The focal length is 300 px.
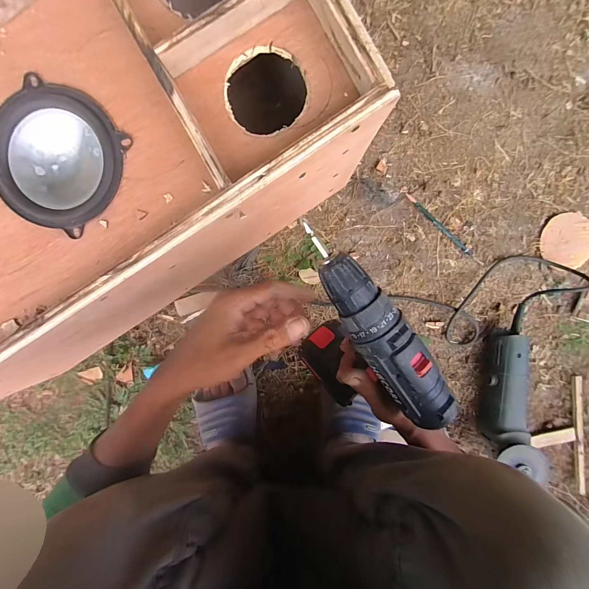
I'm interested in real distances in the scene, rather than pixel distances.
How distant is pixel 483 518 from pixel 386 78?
0.316 m

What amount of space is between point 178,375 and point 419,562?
8.71 inches

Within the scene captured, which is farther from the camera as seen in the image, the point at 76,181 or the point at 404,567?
the point at 76,181

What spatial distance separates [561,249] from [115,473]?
76.1 cm

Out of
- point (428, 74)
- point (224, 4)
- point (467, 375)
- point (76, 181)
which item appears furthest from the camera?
point (467, 375)

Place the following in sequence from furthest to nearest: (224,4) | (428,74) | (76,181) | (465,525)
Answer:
(428,74), (76,181), (224,4), (465,525)

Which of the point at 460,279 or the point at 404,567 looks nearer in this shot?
the point at 404,567

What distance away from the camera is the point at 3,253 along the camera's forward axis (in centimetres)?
29.6

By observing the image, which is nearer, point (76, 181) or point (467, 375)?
point (76, 181)

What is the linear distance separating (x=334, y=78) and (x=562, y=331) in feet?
2.089

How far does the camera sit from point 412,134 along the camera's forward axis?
20.90 inches

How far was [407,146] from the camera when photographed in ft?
1.750

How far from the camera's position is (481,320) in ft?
1.888

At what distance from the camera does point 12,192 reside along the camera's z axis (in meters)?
0.288

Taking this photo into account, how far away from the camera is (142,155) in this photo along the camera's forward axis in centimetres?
28.4

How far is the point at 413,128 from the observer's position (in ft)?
1.736

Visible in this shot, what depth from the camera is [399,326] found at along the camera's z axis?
24.6cm

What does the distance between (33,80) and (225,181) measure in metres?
0.207

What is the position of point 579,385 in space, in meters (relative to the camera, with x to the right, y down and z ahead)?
(0.562, 0.179, 0.597)

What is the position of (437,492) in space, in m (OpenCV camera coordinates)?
(0.100, 0.139, 0.213)

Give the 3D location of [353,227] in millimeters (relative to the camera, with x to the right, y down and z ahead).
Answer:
(105, -120, 542)

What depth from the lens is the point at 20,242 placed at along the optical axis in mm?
294

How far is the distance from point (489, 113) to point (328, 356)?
0.512m
